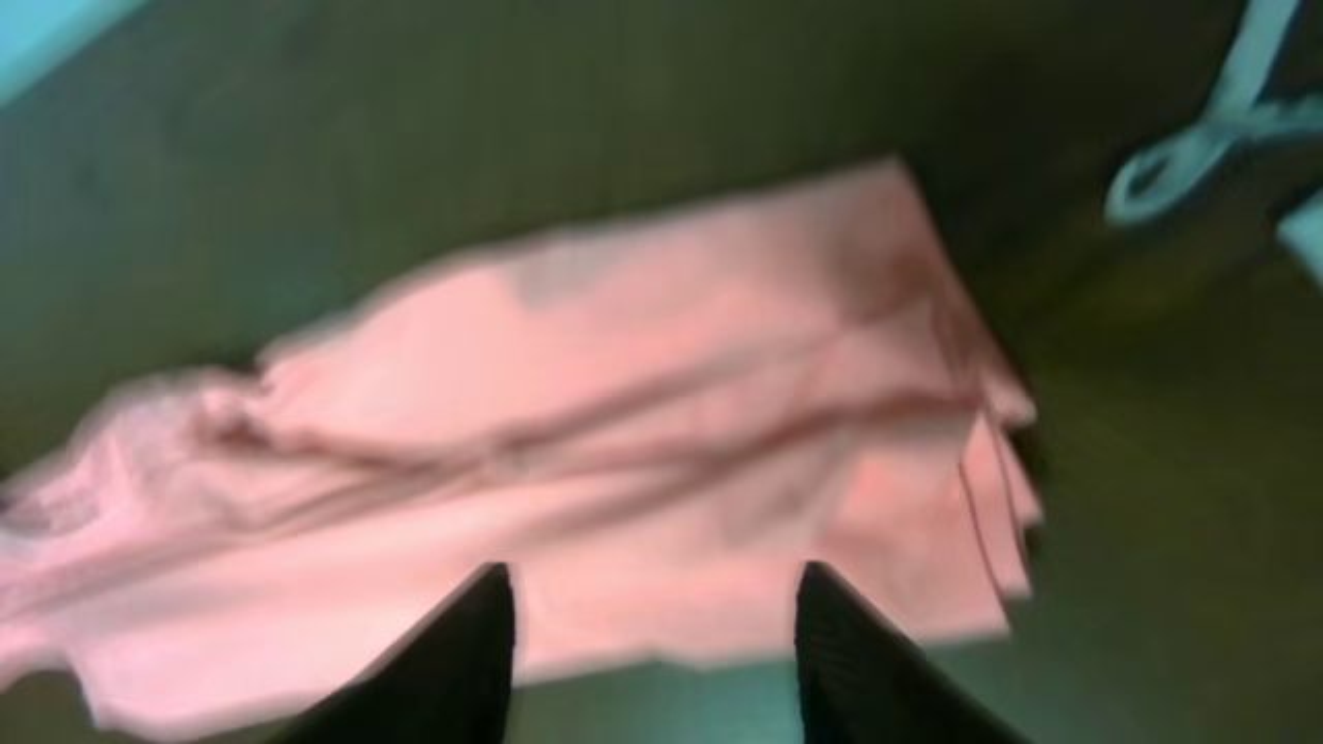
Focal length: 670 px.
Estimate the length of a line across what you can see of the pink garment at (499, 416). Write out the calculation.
Physical size ≈ 17.0 cm
Edges: (478, 252), (533, 678)
Apparent size = √((533 - 478)² + (678 - 252)²) = 430 px
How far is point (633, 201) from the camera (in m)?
0.260
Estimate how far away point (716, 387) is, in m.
0.231
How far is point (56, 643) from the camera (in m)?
0.359
